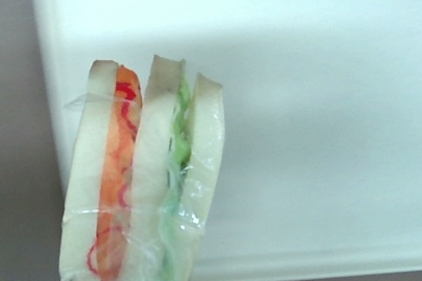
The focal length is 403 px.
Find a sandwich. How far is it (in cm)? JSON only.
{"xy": [137, 237], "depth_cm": 12.2}
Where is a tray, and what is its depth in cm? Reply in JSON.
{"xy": [266, 49], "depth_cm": 25.7}
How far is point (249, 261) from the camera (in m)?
0.322
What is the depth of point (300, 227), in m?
0.314
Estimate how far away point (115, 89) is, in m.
0.138
